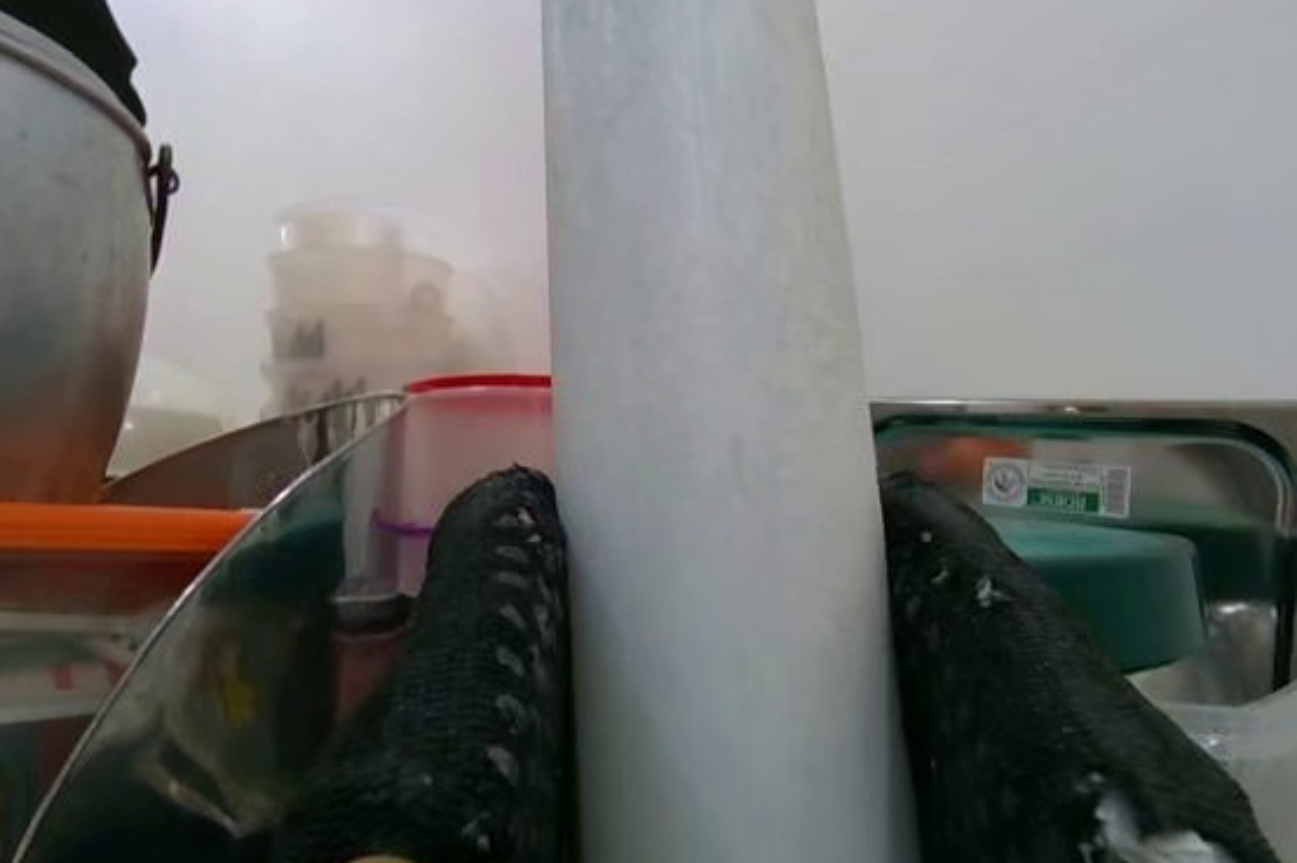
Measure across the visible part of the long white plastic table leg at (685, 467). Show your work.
Actual span ≈ 2.8 cm
Opposite edges: (558, 472), (872, 461)
Span in the image = √((872 - 558)² + (472 - 461)²) = 314 px
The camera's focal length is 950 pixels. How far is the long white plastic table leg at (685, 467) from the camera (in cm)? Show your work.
Distance from the camera = focal length · actual span / span in the image = 950 · 2.8 / 314 = 8.5 cm
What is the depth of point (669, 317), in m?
0.085
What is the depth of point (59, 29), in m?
0.434
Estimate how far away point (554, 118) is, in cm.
9.5
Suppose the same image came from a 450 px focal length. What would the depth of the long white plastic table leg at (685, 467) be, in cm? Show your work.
Distance from the camera = focal length · actual span / span in the image = 450 · 2.8 / 314 = 4.0 cm
